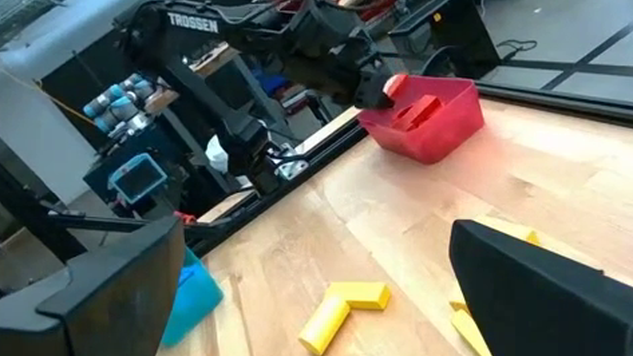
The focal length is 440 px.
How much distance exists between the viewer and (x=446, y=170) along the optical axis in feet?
2.013

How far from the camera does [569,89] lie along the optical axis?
2118mm

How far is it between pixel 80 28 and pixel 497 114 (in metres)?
5.115

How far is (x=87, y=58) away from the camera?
4.619m

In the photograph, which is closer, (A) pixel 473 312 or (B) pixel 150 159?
(A) pixel 473 312

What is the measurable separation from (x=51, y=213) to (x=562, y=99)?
804 mm

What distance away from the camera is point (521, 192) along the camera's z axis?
0.503 m

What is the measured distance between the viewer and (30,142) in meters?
4.577

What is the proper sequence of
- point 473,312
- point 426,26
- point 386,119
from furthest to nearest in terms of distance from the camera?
point 426,26 > point 386,119 > point 473,312

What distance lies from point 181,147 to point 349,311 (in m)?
2.513

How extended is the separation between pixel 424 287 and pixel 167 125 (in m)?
2.611

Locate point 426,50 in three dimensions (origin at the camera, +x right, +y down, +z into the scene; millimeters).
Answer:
(655, -771, 2628)

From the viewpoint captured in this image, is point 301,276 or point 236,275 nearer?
point 301,276

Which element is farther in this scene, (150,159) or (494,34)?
(494,34)

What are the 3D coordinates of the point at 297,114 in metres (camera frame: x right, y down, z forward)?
(-0.175, -0.573, 3.872)

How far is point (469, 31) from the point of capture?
2.668 meters

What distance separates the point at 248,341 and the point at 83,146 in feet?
16.296

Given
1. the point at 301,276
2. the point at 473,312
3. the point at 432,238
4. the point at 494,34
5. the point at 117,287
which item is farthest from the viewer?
the point at 494,34

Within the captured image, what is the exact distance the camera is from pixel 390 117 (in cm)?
76.6

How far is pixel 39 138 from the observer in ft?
15.086

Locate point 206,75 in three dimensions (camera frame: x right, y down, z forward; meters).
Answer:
(-0.675, -0.627, 2.581)

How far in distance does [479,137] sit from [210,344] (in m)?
0.475

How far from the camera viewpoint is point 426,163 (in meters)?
0.656
